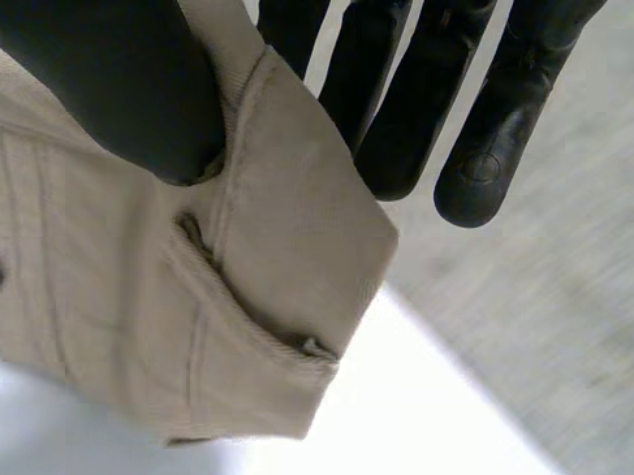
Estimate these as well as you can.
Estimate, in the real 3D scene, the distance from point (586, 348) to point (591, 181). [cm]
18.1
From where this photo was taken, how far away is point (595, 410) in cm?
56.8
What is the distance between the camera and point (428, 471) in cm?
39.3
depth from camera for point (478, 250)
[cm]
59.9
How far off is point (586, 348) from whoever took this picture in cm?
56.5
Tell me how far into the scene point (591, 181) sits, measured from the camera. [cm]
54.6
For this image, is point (529, 150) less than 41 centimeters away from the camera?
no
Give me the depth of point (392, 299). [cm]
62.6
